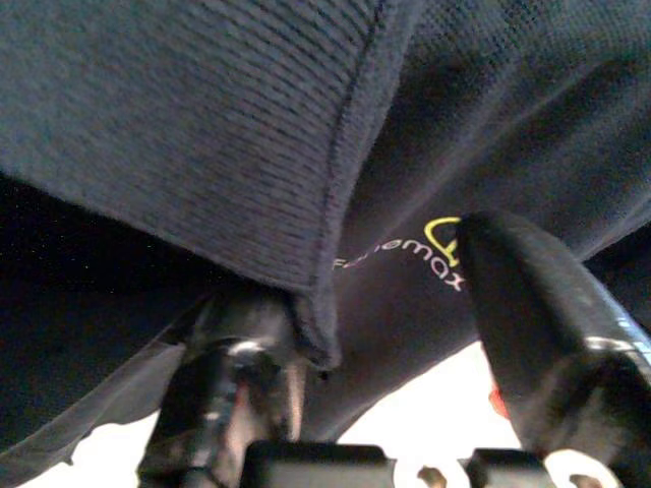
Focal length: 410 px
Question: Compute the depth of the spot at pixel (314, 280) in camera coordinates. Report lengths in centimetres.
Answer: Around 6.6 centimeters

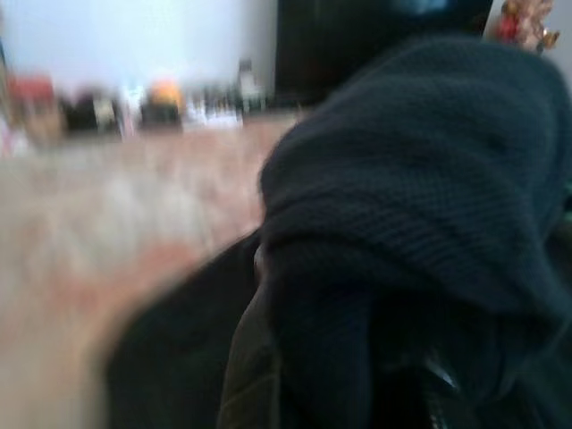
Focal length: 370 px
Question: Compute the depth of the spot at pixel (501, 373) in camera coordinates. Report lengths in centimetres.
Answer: Around 6.8 centimeters

